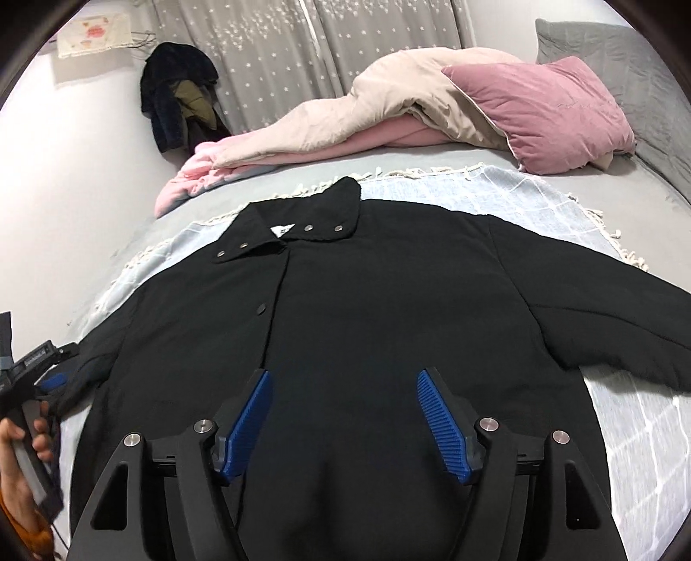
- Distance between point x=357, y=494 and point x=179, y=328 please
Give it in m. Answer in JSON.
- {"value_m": 0.28}
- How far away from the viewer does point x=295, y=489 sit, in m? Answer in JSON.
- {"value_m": 0.16}
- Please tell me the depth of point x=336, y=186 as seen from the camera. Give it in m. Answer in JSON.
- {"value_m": 0.41}
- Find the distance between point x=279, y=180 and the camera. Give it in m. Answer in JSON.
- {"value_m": 0.62}
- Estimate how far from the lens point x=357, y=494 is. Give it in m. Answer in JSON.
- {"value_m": 0.15}
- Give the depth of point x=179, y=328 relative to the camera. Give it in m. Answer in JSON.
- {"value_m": 0.28}
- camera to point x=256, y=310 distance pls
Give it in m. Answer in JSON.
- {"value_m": 0.28}
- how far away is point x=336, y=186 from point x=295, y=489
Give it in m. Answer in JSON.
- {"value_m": 0.41}
